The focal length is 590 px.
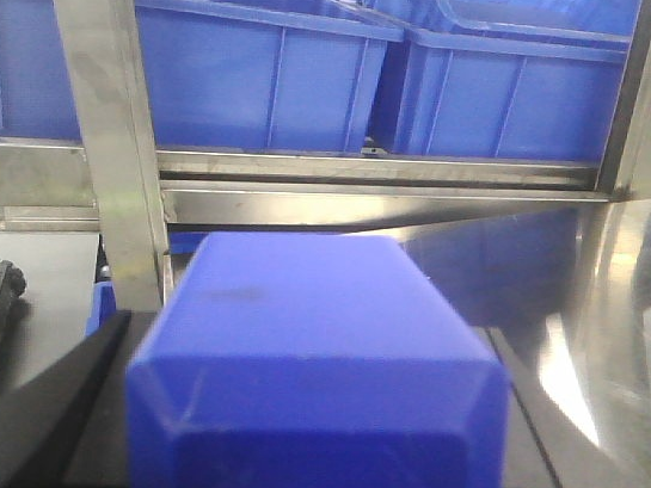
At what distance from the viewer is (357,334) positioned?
7.6cm

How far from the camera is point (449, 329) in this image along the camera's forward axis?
0.255 feet

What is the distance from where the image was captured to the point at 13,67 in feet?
1.854

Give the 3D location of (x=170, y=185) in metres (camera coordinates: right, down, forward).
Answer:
(-0.158, -0.060, 0.593)

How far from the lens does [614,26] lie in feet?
3.188

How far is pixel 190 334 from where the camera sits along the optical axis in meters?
0.072

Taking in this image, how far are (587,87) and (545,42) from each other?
0.088 metres

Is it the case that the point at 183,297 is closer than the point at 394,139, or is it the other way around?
the point at 183,297

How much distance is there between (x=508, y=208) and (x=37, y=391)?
70.0cm

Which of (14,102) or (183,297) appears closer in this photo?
(183,297)

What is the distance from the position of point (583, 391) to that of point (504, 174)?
0.359 m

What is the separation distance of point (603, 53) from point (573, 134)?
105 mm

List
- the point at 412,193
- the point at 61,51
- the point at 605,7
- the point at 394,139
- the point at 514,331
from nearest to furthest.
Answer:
the point at 514,331 → the point at 61,51 → the point at 412,193 → the point at 394,139 → the point at 605,7

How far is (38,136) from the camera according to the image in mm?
600

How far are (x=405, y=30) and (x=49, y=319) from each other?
1.392 metres

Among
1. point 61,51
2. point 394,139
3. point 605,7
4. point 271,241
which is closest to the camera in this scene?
point 271,241

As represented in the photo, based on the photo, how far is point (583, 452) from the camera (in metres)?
0.081

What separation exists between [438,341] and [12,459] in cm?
5.1

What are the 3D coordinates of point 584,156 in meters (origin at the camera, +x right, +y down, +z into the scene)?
(0.340, -0.115, 0.802)

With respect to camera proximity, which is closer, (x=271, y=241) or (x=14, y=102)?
(x=271, y=241)

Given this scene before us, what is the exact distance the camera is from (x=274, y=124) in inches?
26.66

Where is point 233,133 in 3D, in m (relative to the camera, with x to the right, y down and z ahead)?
(-0.105, -0.127, 0.666)

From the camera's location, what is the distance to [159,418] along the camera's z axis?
0.205 feet
